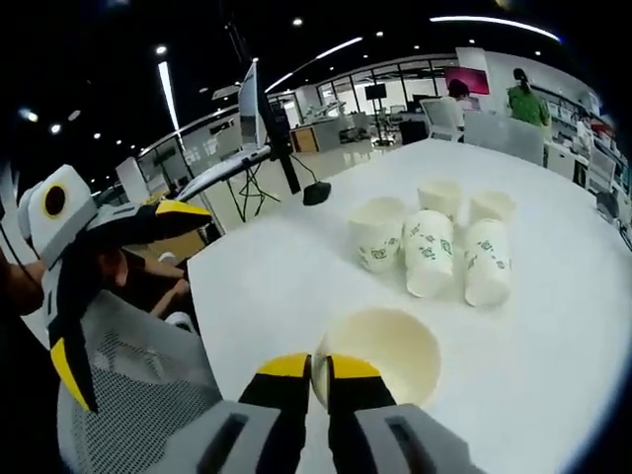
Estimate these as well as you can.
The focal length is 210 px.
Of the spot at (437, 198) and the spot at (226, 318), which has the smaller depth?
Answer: Closer: the spot at (437, 198)
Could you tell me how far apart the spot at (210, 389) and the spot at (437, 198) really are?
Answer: Roughly 379 millimetres.
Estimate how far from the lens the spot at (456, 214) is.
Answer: Estimated at 242 millimetres.
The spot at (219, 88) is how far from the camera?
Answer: Estimated at 3387 millimetres.
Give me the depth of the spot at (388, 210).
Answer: About 231 millimetres from the camera.
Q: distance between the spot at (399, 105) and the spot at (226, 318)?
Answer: About 5624 millimetres.
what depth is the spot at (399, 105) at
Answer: I'd estimate 3841 millimetres.
